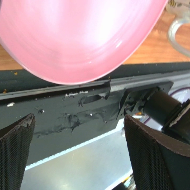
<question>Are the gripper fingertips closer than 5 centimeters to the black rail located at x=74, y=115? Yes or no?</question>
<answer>no</answer>
